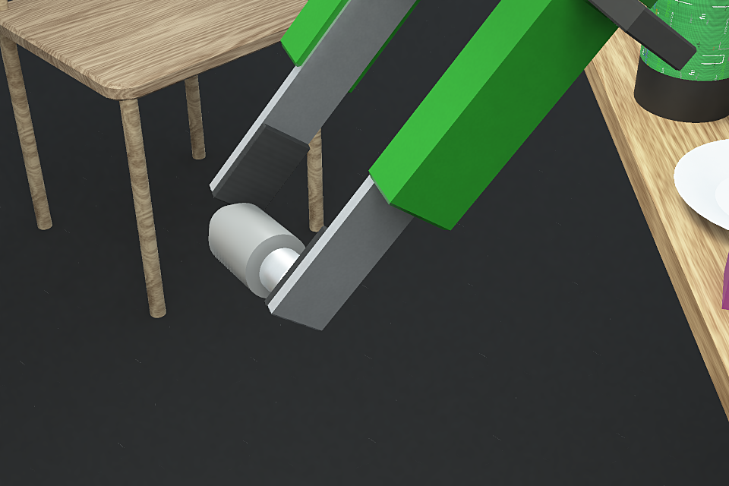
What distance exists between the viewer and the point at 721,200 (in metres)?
0.843

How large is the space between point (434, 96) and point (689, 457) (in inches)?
61.19

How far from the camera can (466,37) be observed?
2.894 m

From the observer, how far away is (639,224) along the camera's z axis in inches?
86.44

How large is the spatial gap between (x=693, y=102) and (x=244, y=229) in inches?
28.36

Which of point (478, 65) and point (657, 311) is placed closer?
point (478, 65)

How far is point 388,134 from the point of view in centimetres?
248.6

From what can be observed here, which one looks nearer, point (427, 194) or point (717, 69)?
point (427, 194)

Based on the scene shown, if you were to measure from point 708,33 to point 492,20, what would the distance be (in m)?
0.710

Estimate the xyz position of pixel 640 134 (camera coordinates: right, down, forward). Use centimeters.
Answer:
(23.2, -9.1, 93.2)

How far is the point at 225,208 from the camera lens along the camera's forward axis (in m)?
0.310

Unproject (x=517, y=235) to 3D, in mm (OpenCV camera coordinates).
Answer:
(299, -14, 2164)

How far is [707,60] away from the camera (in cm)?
91.4

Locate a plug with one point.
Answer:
[253,246]

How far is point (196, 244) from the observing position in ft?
7.027

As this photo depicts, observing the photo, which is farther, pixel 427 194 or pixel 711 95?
pixel 711 95

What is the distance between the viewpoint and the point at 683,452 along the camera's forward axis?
5.562ft

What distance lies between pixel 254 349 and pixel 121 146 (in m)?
0.764
